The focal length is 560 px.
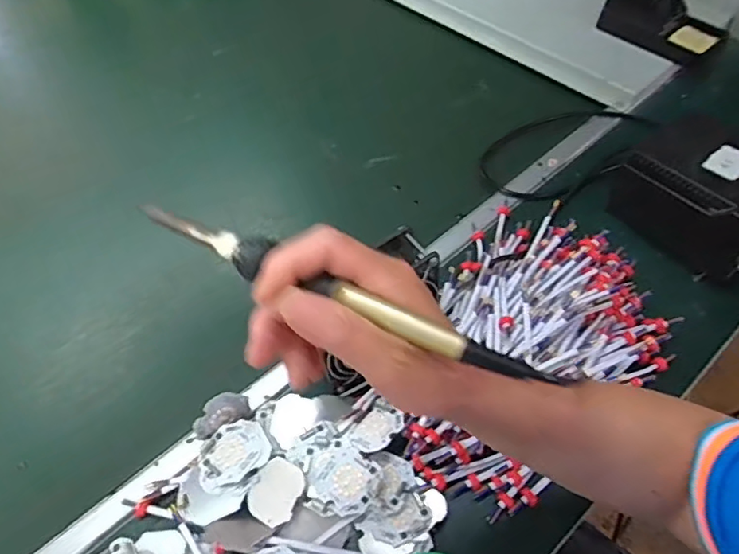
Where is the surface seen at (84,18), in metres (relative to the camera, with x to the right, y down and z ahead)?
(-0.726, -0.658, 1.458)

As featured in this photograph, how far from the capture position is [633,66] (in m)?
0.751

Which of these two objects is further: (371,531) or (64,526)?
(64,526)

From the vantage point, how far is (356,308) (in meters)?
0.256

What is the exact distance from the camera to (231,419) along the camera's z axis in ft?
1.586

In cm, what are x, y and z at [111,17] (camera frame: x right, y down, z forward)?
(-65.9, -66.4, 146.4)

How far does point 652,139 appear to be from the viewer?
0.592 metres

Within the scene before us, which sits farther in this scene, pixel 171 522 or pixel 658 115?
pixel 658 115

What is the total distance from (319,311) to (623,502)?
0.250m

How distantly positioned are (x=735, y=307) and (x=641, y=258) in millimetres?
103

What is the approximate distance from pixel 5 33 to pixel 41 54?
67 millimetres

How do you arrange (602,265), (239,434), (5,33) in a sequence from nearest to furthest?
(239,434)
(602,265)
(5,33)

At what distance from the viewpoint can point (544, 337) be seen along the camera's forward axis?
47.0cm

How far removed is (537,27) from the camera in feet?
2.822

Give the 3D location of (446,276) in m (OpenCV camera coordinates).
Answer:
(0.074, 0.000, 0.533)

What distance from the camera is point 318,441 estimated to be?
462mm

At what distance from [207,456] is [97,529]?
99mm

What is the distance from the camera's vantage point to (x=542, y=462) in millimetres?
333

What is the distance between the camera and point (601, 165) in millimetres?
651

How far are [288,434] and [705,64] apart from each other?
667mm

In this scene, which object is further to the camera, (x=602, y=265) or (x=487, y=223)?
(x=487, y=223)

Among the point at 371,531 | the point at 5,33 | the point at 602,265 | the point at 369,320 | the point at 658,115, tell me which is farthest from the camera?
the point at 5,33

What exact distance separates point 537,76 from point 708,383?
3.026 ft
